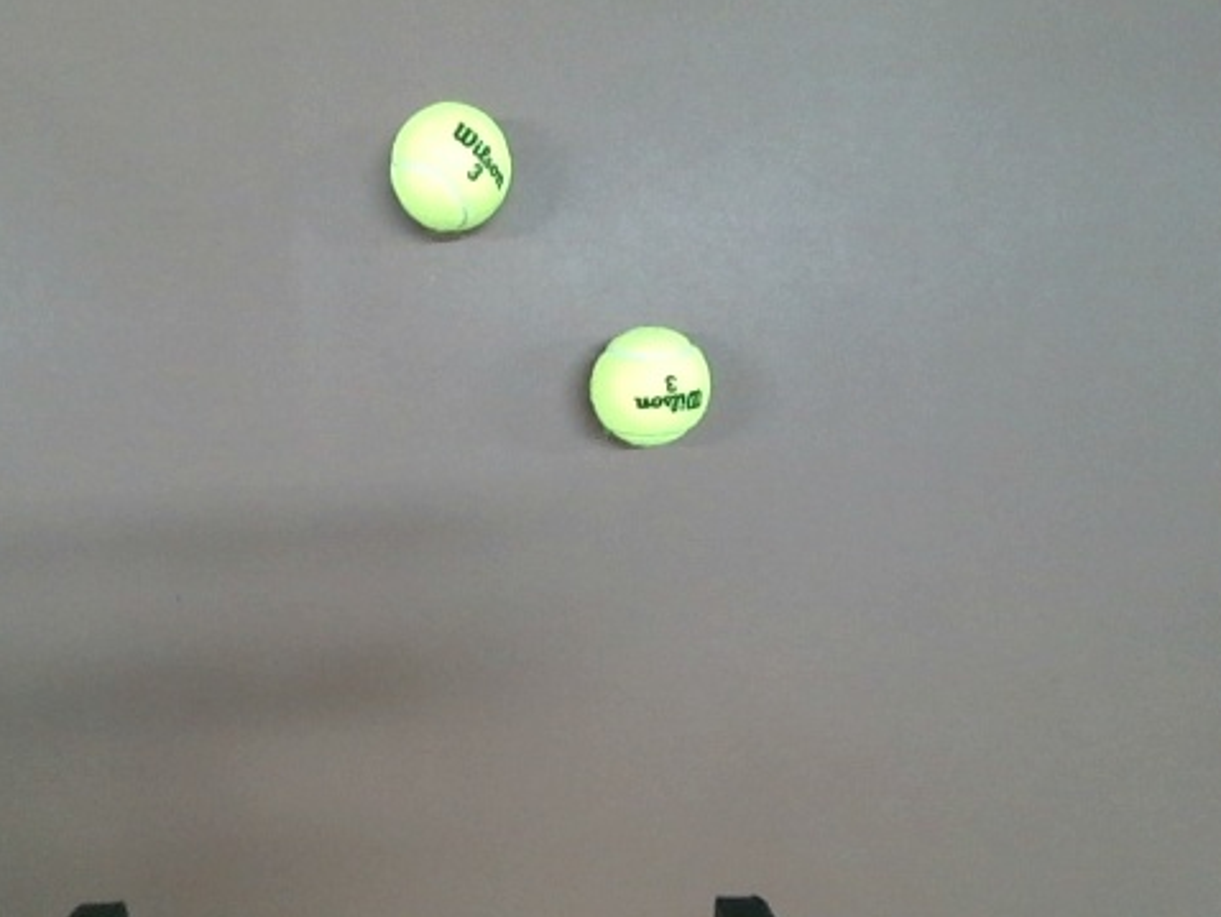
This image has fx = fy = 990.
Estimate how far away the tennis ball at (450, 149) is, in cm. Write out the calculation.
Real size ≈ 6.6 cm
Edges: (450, 103), (450, 231)
Apparent size = 231 - 103 = 128 px
Depth = focal length * real size / apparent size = 990 * 6.6 / 128 = 51.0 cm
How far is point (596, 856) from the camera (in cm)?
67.5
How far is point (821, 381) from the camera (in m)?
0.61
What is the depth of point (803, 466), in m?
0.62
